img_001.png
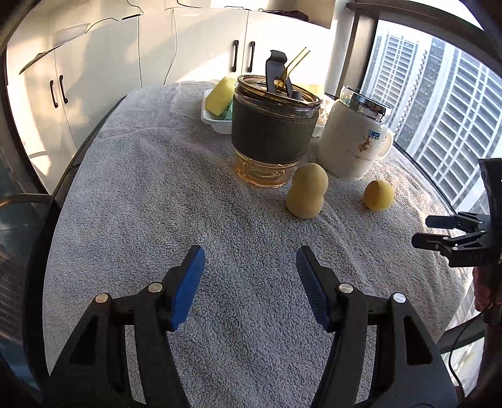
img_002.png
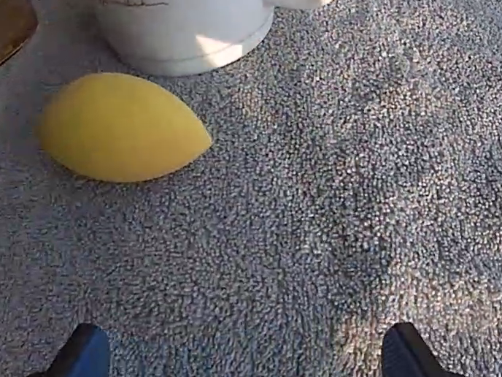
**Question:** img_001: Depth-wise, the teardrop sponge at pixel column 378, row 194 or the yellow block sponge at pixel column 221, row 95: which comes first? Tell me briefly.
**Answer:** The teardrop sponge is nearer the lens.

